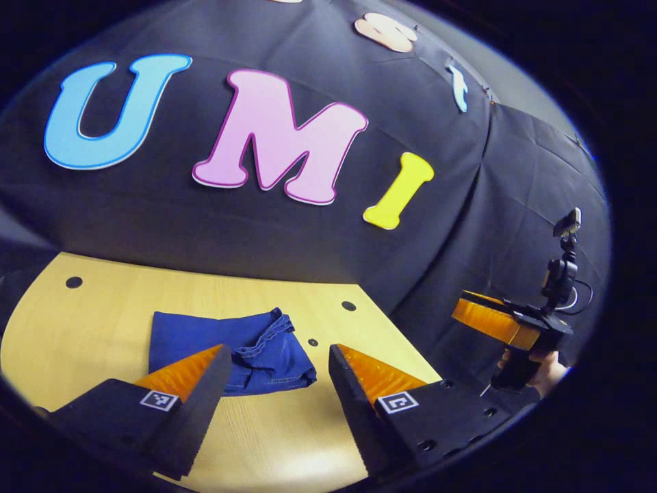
What is the distance between the camera and the jeans near <234, 341>? (Unit: centimeters)
Answer: 38.8 centimetres
At what distance from the camera does the spot at <217, 262> appear? (Unit: centimeters)
Answer: 51.4 centimetres
Say the depth of the spot at <295, 343>. (Unit: centimeters)
Answer: 45.0 centimetres
Need depth of the spot at <389, 150> from the camera. (Unit: centimeters)
Answer: 51.5 centimetres
i need the depth for the spot at <444, 257>
(Unit: centimeters)
Answer: 80.8 centimetres
Estimate depth: the spot at <215, 335>. (Unit: centimeters)
Answer: 38.1 centimetres
Answer this for the image: the spot at <313, 142> closer to the camera than the spot at <302, 235>?
Answer: yes
What's the straight distance from the jeans near <234, 341> over to the spot at <215, 335>? (Unit: centimeters)
Answer: 4.3 centimetres
